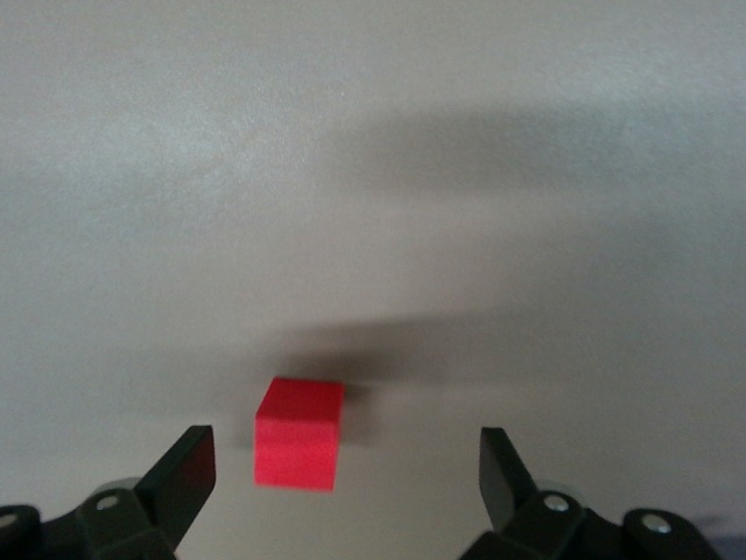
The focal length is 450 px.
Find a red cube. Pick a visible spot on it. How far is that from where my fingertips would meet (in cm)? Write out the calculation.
Where the fingertips would meet: at (348, 455), depth ≈ 16.4 cm
Red cube: at (300, 435), depth ≈ 17.8 cm
Ahead = object depth - fingertip depth = 17.8 - 16.4 = 1.4 cm
Right of the fingertips ≈ -2.0 cm
Down from the fingertips ≈ -0.3 cm
Total distance = √(ahead² + right² + down²) = √(1.4² + (-2.0)² + (-0.3)²) = 2.5 cm
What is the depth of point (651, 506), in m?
0.219
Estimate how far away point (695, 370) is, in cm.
19.6
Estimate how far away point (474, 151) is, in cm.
18.0
